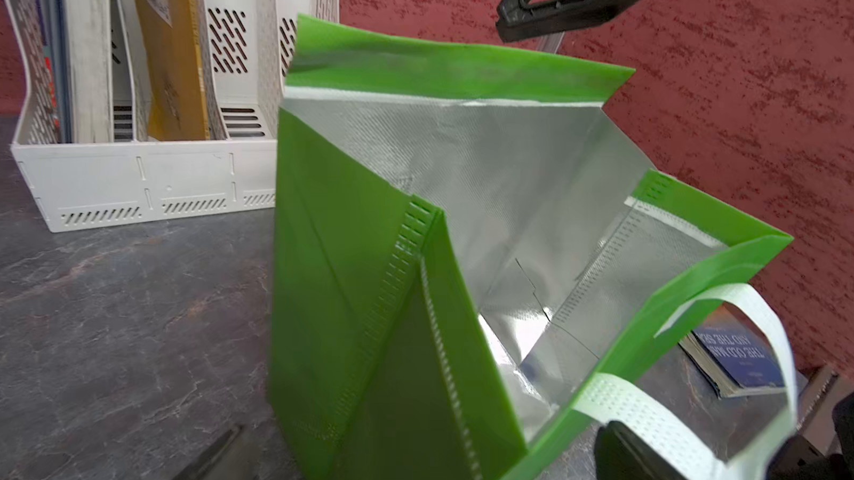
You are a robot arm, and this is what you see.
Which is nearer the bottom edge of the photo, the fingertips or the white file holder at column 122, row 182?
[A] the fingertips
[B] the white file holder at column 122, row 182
A
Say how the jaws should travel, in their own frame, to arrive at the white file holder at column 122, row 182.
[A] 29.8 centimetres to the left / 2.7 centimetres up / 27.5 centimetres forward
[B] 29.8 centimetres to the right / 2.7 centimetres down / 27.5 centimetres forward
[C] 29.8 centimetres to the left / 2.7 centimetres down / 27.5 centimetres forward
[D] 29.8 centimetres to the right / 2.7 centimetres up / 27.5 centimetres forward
C
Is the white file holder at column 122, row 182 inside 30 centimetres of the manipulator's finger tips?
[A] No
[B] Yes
A
